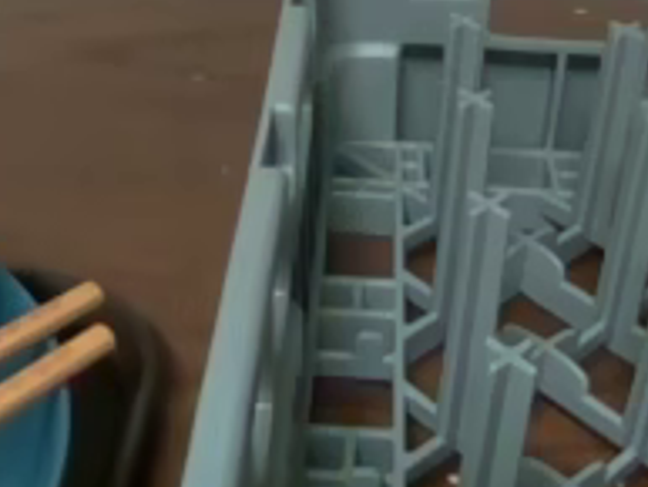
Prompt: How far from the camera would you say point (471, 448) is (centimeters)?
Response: Approx. 24cm

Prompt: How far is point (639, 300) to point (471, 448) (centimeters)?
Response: Approx. 13cm

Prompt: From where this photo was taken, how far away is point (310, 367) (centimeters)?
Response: Approx. 33cm

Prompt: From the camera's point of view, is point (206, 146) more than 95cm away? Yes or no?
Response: No

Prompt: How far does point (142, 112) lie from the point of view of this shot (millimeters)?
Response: Approx. 478mm

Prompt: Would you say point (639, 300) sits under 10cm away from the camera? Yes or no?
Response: No

